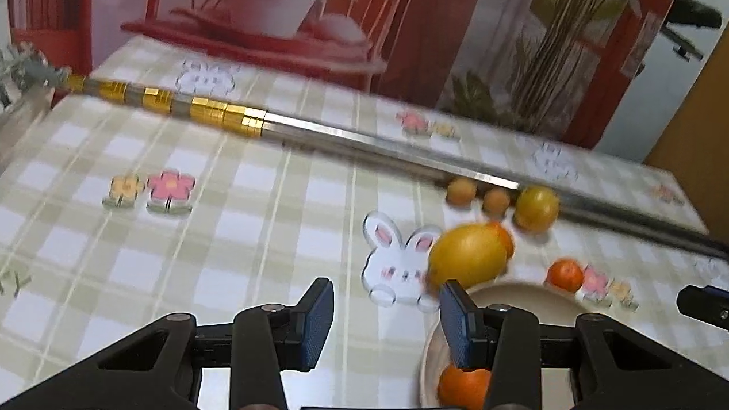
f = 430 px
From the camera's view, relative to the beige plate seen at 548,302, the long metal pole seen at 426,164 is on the left.
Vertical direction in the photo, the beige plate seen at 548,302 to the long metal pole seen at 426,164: up.
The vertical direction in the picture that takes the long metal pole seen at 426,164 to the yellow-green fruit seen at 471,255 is down.
